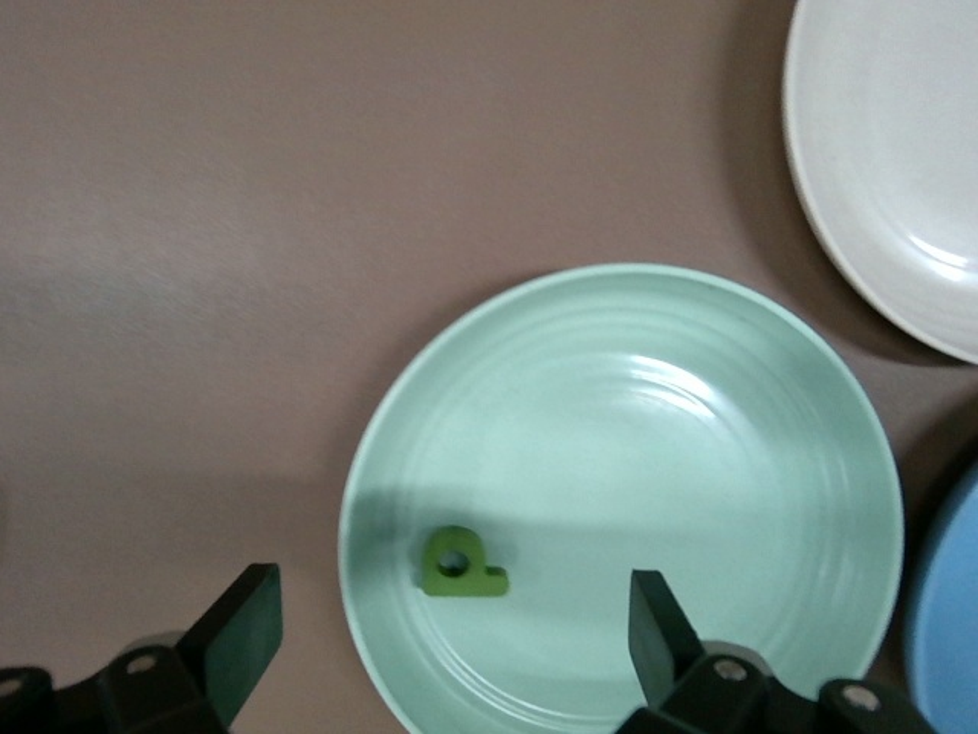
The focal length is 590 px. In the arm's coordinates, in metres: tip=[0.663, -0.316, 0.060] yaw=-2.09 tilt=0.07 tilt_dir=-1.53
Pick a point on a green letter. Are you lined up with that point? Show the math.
Green letter: at (457, 561)
Spot straight below the gripper: (457, 537)
Gap right in the picture ≈ -0.001 m
Gap up in the picture ≈ -0.011 m
Picture right, in the arm's axes = (cos(yaw), sin(yaw)) = (cos(-2.09), sin(-2.09)) = (-0.496, -0.868)
Picture up, in the arm's axes = (-sin(yaw), cos(yaw)) = (0.868, -0.496)
Move = gap right · picture right + gap up · picture up = -0.001 · (-0.496, -0.868) + (-0.011) · (0.868, -0.496) = (-0.009, 0.006) m
New position = tip + move = (0.663, -0.316) + (-0.009, 0.006) = (0.654, -0.310) m
Length of the move = √((-0.009)² + 0.006²) = 0.011 m
Lined up (within 0.02 m)? 0.011 < 0.02, so yes
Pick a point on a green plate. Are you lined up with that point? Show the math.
Green plate: at (689, 428)
Spot straight below the gripper: (457, 537)
Gap right in the picture ≈ 0.088 m
Gap up in the picture ≈ 0.037 m
Picture right, in the arm's axes = (cos(yaw), sin(yaw)) = (cos(-2.09), sin(-2.09)) = (-0.496, -0.868)
Picture up, in the arm's axes = (-sin(yaw), cos(yaw)) = (0.868, -0.496)
Move = gap right · picture right + gap up · picture up = 0.088 · (-0.496, -0.868) + 0.037 · (0.868, -0.496) = (-0.012, -0.095) m
New position = tip + move = (0.663, -0.316) + (-0.012, -0.095) = (0.651, -0.411) m
Length of the move = √((-0.012)² + (-0.095)²) = 0.096 m
Lined up (within 0.02 m)? 0.096 ≥ 0.02, so no
